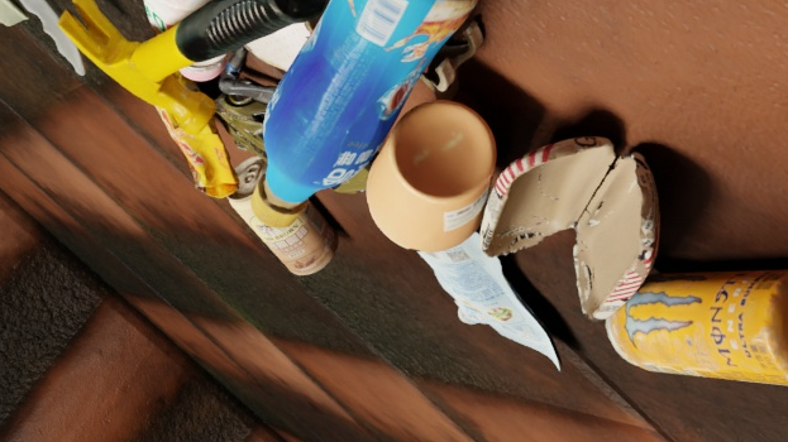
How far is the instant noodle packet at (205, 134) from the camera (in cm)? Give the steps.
Edge pixels: (169, 77), (233, 195)
True size ≈ 11.8 cm
Apparent size = √((233 − 169)² + (195 − 77)²) = 134 px
Focal length ≈ 1160 px
Distance = focal length × true size ÷ apparent size = 1160 × 11.8 ÷ 134 = 102.1 cm
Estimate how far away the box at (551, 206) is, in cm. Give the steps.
Edge pixels: (593, 137), (595, 320)
True size ≈ 10.3 cm
Apparent size = √((595 − 593)² + (320 − 137)²) = 183 px
Distance = focal length × true size ÷ apparent size = 1160 × 10.3 ÷ 183 = 65.3 cm
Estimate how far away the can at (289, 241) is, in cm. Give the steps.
Edge pixels: (236, 166), (327, 265)
True size ≈ 12.5 cm
Apparent size = √((327 − 236)² + (265 − 166)²) = 134 px
Distance = focal length × true size ÷ apparent size = 1160 × 12.5 ÷ 134 = 108.2 cm
